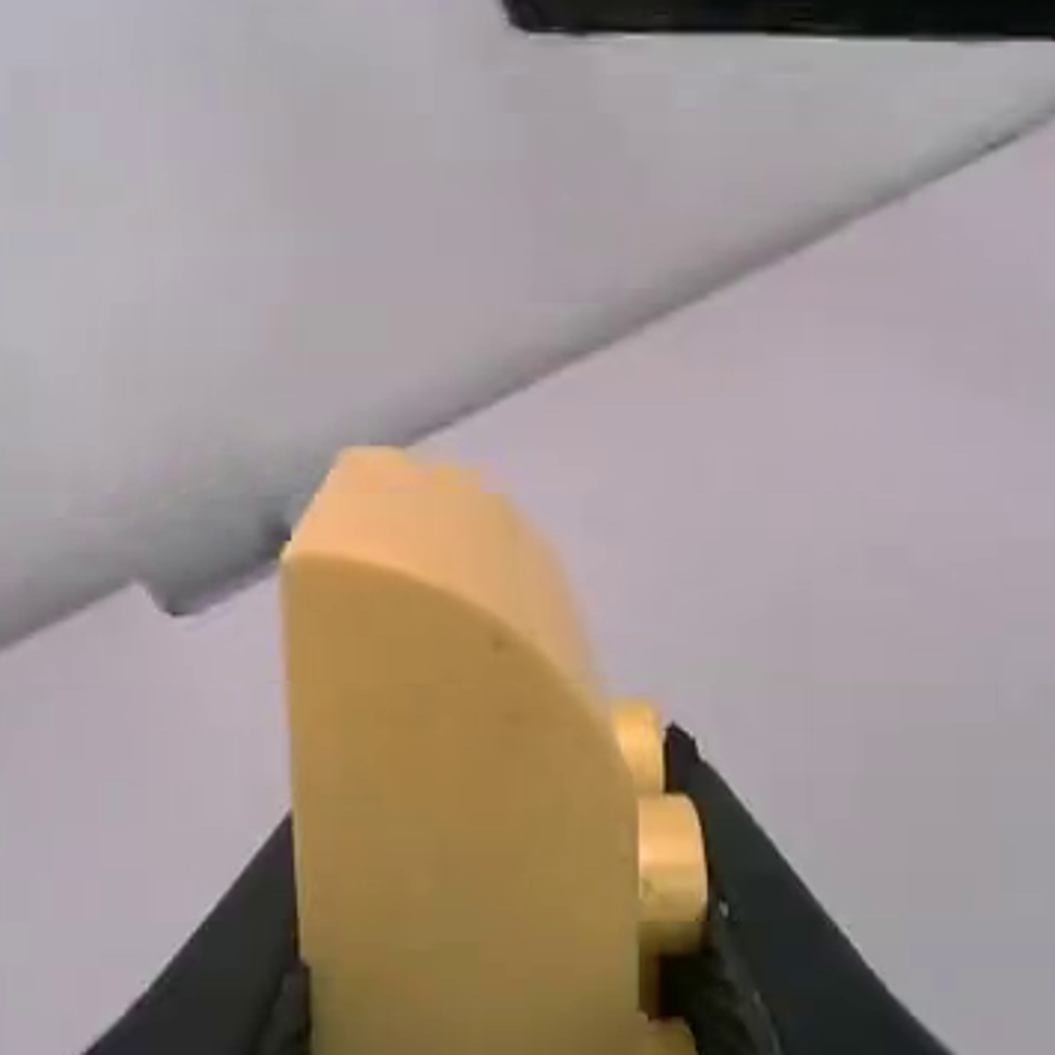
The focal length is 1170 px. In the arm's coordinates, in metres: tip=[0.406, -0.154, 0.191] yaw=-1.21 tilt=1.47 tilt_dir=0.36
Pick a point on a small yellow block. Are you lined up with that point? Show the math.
Small yellow block: at (438, 789)
Going straight down, the gripper lands at: (512, 830)
Offset right in the picture ~ -0.002 m
Offset up in the picture ~ -0.019 m, after correcting for the viewing angle (in raw pixels, the point is above the landing spot)
Picture right, in the arm's axes = (cos(yaw), sin(yaw)) = (cos(-1.21), sin(-1.21)) = (0.353, -0.936)
Picture up, in the arm's axes = (-sin(yaw), cos(yaw)) = (0.936, 0.353)
Move = offset right * picture right + offset up * picture up = -0.002 * (0.353, -0.936) + (-0.019) * (0.936, 0.353) = (-0.018, -0.005) m
Goal = tip + move = (0.406, -0.154) + (-0.018, -0.005) = (0.388, -0.159) m
Distance to move = sqrt((-0.018)**2 + (-0.005)**2) = 0.019 m
Lined up (within 0.02 m)? 0.019 < 0.02, so yes
